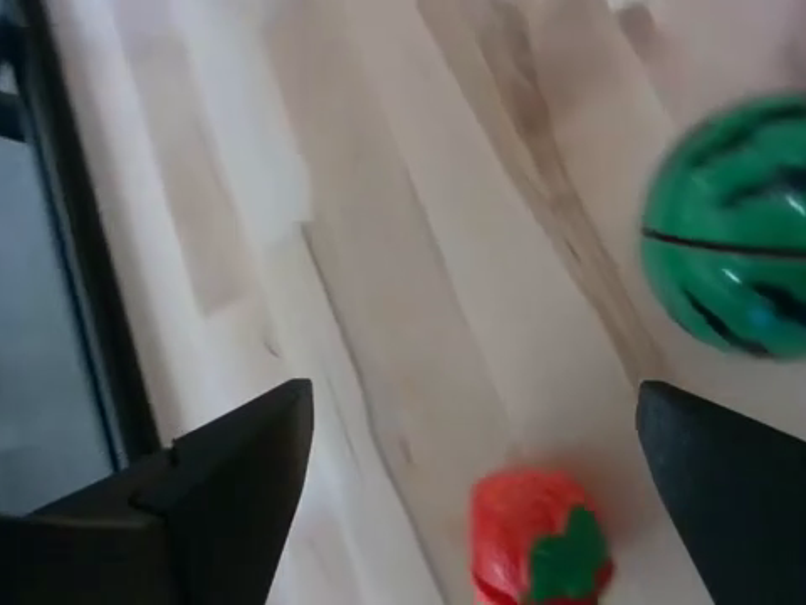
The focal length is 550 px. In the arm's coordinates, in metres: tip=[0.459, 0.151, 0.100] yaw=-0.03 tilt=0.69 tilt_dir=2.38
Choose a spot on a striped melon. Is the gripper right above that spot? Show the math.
Striped melon: at (793, 222)
Spot straight below the gripper: (592, 384)
Error right in the picture ~ 0.057 m
Error up in the picture ~ 0.036 m
Picture right, in the arm's axes = (cos(yaw), sin(yaw)) = (cos(-0.03), sin(-0.03)) = (1.000, -0.030)
Picture up, in the arm's axes = (-sin(yaw), cos(yaw)) = (0.030, 1.000)
Move = error right * picture right + error up * picture up = 0.057 * (1.000, -0.030) + 0.036 * (0.030, 1.000) = (0.058, 0.034) m
Target = tip + move = (0.459, 0.151) + (0.058, 0.034) = (0.517, 0.185) m
Length of the move = sqrt(0.058**2 + 0.034**2) = 0.067 m
Lined up (within 0.02 m)? 0.067 >= 0.02, so no
